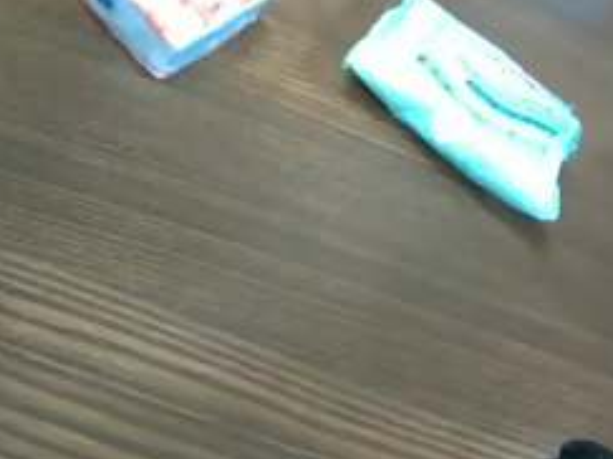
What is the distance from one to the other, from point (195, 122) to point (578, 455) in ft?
0.902

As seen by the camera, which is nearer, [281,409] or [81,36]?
[281,409]

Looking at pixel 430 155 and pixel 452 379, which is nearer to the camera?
pixel 452 379

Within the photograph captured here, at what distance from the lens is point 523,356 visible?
1.274 feet

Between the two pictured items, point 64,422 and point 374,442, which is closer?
point 64,422

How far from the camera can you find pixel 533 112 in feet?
1.353

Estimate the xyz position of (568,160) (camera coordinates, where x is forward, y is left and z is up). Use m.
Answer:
(0.472, -0.138, 0.038)

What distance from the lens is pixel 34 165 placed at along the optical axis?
302 millimetres

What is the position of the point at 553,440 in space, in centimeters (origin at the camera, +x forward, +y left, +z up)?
(37.7, -10.3, -8.9)

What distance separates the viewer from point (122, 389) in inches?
11.15

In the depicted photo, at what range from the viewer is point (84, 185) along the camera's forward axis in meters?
0.309

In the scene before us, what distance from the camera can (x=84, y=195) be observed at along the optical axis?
0.308 m

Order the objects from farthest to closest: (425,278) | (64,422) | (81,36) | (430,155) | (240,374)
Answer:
(430,155) > (425,278) > (81,36) > (240,374) > (64,422)

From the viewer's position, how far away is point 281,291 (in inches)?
13.23

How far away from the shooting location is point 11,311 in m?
0.273

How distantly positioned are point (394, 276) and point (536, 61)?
19.8 centimetres

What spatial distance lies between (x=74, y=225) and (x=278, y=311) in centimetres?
8.8

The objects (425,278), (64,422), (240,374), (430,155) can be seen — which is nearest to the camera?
(64,422)

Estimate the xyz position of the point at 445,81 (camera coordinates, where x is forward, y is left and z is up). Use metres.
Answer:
(0.402, -0.063, 0.070)

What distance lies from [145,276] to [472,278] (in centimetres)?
16.1

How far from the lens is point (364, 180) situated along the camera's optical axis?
0.387 meters

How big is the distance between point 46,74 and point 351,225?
14.8cm

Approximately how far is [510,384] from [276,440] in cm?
12.2
